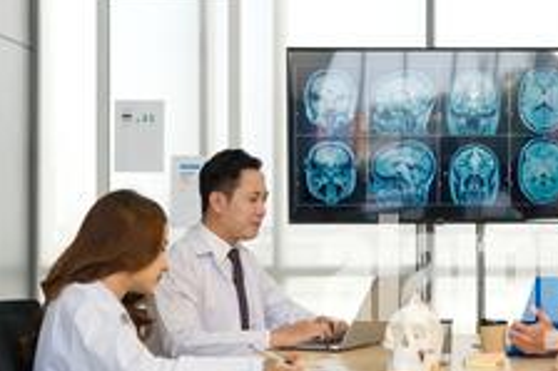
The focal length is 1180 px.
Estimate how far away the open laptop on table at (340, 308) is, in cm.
366.0
